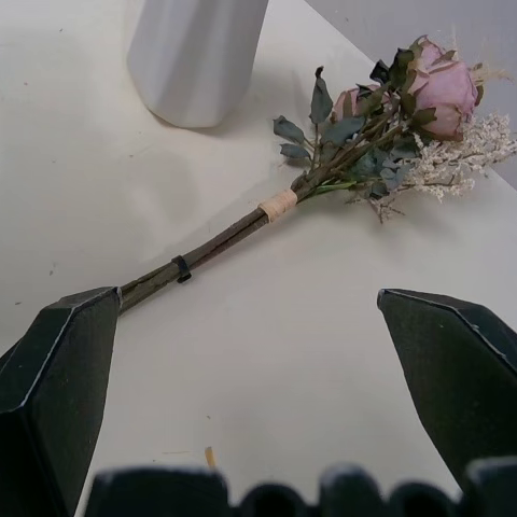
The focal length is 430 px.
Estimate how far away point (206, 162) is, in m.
0.295
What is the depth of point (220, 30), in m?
0.236
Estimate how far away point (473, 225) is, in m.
0.355
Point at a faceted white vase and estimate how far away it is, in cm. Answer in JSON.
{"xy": [192, 53], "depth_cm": 24.9}
